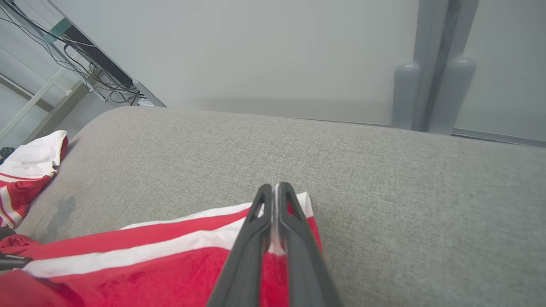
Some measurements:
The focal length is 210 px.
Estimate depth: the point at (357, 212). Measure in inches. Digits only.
6.1
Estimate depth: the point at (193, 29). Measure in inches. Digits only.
19.2
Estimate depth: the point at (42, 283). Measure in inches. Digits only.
5.9
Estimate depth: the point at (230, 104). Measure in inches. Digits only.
26.8
